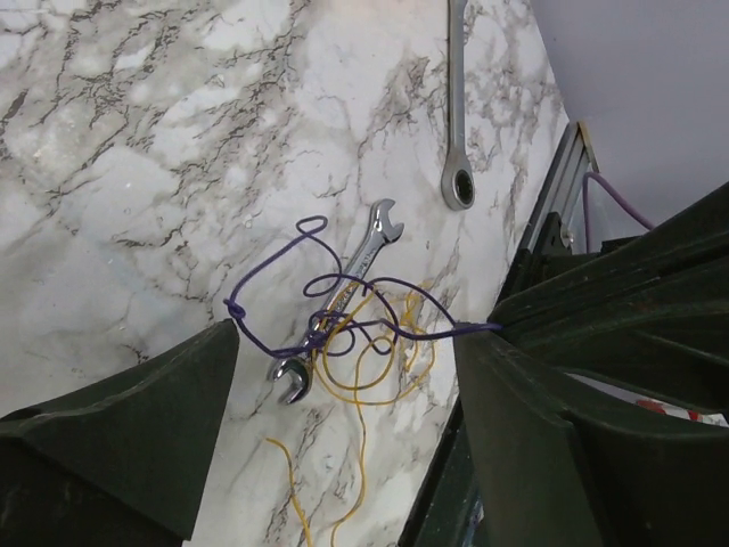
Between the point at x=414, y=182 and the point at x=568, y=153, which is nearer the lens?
the point at x=414, y=182
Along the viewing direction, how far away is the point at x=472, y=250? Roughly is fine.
around 389 millimeters
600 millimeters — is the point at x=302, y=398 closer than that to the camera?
yes
